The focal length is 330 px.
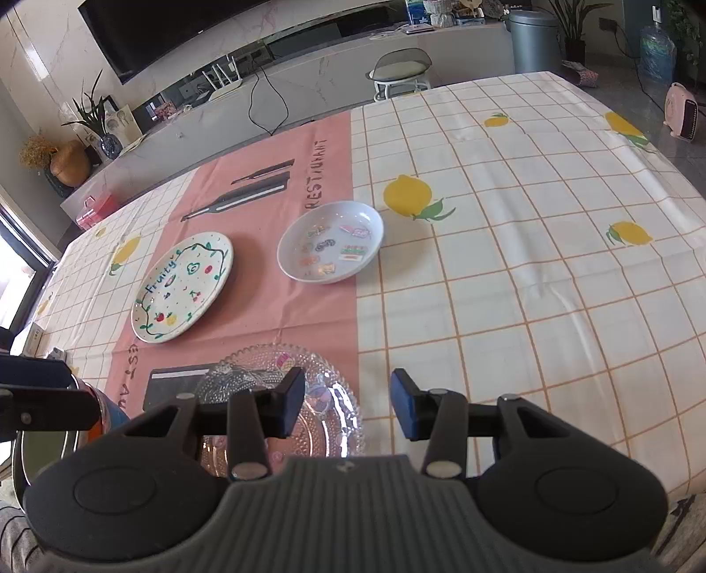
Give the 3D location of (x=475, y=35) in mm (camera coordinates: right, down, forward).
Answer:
(621, -1276, 1148)

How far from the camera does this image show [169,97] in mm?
1575

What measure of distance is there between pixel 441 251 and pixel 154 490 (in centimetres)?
25.7

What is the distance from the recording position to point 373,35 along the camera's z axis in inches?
53.21

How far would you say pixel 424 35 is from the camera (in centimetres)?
118.4

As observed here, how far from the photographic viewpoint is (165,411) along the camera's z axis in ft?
0.255

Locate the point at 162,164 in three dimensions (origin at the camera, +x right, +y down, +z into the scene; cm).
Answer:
(-113.4, -81.3, 168.3)

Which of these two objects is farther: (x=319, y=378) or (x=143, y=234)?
(x=143, y=234)

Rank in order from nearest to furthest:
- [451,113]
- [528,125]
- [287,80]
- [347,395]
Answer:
[347,395] → [528,125] → [451,113] → [287,80]

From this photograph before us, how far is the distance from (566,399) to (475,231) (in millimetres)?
158

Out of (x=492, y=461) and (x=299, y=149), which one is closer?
(x=492, y=461)

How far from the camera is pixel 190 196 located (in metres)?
0.482

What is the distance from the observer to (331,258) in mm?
291

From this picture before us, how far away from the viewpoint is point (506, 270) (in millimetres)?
235

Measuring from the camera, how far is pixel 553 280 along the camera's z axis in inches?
8.49

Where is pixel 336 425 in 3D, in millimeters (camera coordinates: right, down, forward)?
(-8, 82, 201)

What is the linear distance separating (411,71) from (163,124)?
1450mm

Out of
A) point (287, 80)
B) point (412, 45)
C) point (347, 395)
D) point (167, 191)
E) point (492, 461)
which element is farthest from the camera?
point (287, 80)

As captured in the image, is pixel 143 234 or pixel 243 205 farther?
pixel 143 234

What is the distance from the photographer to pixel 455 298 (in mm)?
236

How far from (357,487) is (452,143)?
0.389m

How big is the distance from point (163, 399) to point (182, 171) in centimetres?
190.2

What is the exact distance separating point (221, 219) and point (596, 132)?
50.7 cm
